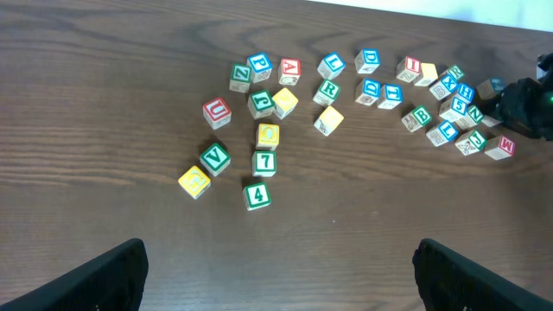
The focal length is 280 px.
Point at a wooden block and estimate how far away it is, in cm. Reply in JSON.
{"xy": [194, 181], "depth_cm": 36.3}
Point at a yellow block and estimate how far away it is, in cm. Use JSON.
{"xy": [268, 130], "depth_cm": 40.5}
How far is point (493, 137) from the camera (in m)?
0.510
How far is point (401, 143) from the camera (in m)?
0.485
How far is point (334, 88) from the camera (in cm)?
45.1
